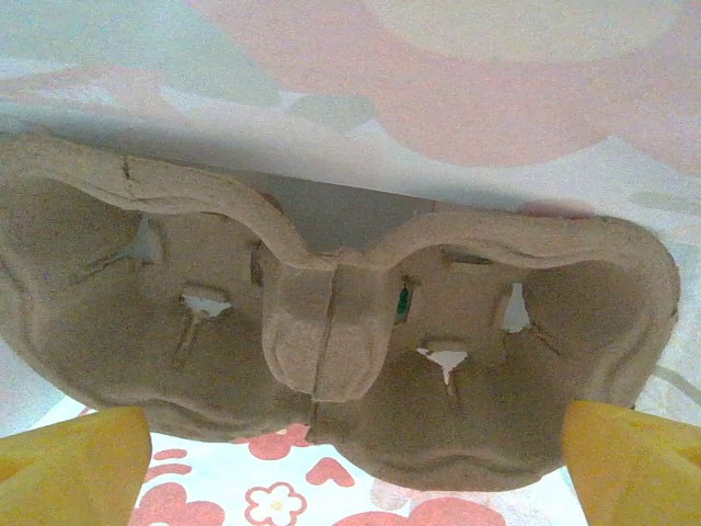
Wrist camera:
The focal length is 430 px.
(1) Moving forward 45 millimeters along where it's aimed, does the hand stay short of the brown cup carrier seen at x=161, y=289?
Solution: Yes.
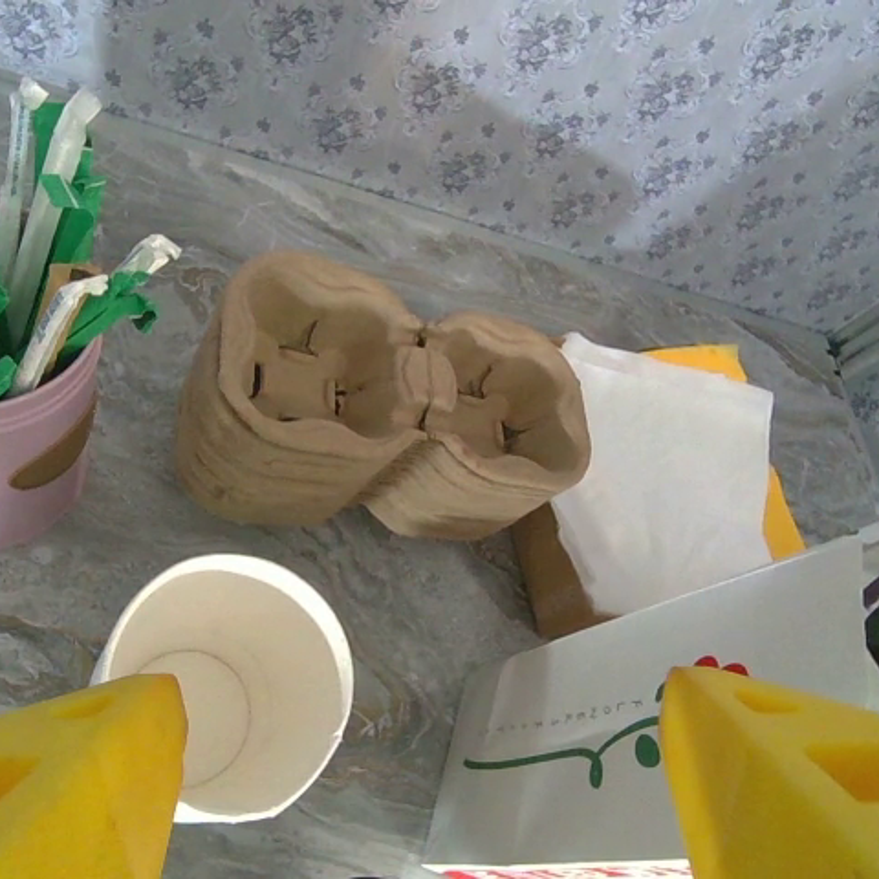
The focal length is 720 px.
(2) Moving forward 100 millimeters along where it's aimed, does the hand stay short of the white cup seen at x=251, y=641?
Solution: Yes.
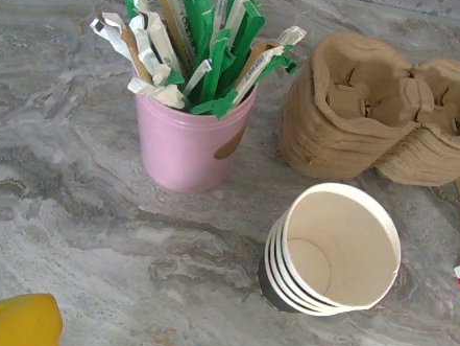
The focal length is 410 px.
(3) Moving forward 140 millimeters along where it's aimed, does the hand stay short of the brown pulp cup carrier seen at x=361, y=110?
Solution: Yes.
